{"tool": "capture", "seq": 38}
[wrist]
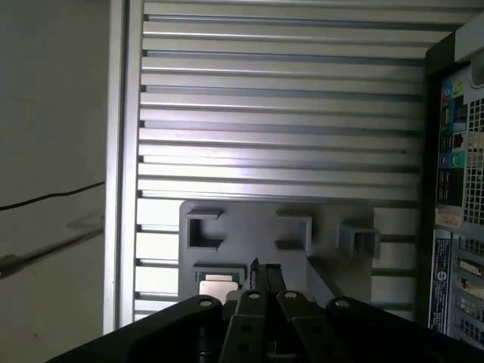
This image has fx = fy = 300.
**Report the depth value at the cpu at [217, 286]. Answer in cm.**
32.1 cm

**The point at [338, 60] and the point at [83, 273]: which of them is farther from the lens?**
the point at [83, 273]

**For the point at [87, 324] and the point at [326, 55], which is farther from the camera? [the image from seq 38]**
the point at [87, 324]

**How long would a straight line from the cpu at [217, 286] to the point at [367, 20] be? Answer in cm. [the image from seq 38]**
33.7 cm

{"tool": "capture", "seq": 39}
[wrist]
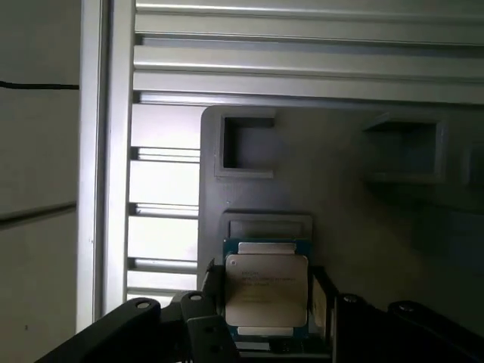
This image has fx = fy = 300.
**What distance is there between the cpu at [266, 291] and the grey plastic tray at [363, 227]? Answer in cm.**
8.8 cm

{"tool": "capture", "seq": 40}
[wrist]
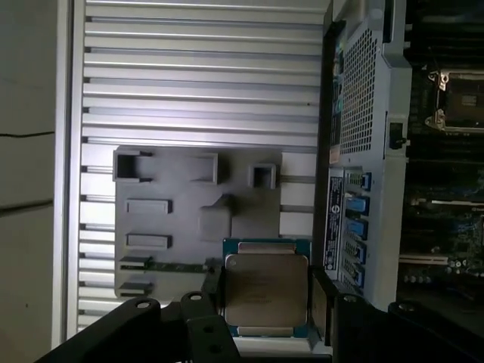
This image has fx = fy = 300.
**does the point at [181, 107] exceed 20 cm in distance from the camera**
yes

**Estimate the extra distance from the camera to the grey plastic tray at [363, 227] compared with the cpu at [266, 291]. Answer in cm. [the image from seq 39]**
4.7 cm

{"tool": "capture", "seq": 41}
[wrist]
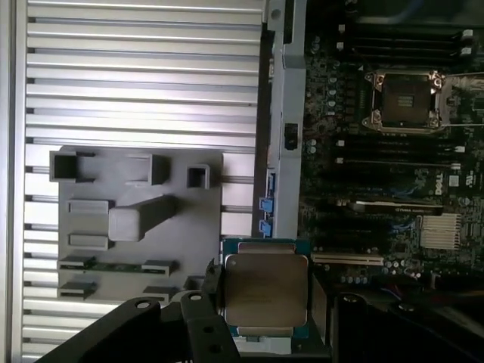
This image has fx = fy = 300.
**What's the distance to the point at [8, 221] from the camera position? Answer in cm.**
40.8 cm

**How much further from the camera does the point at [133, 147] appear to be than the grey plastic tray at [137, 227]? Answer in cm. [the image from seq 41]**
13.9 cm

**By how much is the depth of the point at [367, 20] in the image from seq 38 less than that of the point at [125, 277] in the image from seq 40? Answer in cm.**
7.0 cm

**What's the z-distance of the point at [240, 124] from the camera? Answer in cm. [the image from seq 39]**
18.7 cm

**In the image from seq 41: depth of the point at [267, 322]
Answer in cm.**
15.5 cm

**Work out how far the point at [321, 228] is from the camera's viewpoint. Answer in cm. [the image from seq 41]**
37.5 cm

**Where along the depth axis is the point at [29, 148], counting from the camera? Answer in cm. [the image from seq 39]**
105.2 cm

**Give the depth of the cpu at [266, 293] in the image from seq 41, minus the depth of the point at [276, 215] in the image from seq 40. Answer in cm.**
-23.9 cm

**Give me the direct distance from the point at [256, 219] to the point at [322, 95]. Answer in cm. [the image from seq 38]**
15.7 cm

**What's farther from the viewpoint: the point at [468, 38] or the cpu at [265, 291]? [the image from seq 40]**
the point at [468, 38]

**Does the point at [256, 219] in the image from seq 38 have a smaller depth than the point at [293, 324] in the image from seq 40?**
no

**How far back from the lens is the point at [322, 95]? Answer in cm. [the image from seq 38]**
33.4 cm

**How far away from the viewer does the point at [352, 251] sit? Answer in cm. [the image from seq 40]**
32.4 cm

